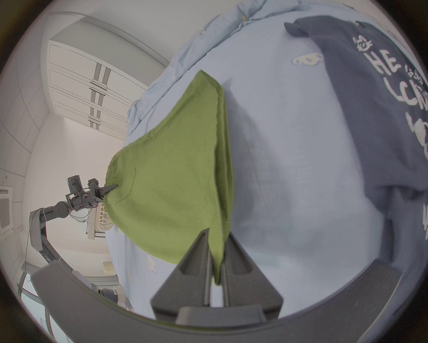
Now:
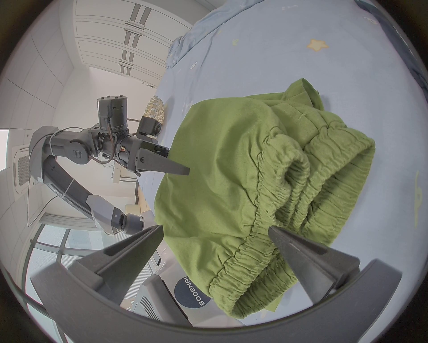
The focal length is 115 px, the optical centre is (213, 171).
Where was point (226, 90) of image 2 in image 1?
hidden
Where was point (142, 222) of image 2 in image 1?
[115, 295]
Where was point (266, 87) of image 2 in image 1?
hidden
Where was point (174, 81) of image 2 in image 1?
hidden
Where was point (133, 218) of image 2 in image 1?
[108, 292]
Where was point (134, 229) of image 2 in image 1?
[110, 300]
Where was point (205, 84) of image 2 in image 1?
hidden
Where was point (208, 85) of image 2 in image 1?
hidden
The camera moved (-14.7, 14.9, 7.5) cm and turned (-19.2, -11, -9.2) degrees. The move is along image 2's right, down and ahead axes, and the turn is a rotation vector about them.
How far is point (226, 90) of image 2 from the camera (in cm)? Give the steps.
In image 1: hidden, so can't triangulate
Depth by eye: about 20.3 cm
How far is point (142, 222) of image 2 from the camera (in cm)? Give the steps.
In image 1: (115, 295)
Lens distortion: too large to triangulate
Depth by eye: about 37.9 cm
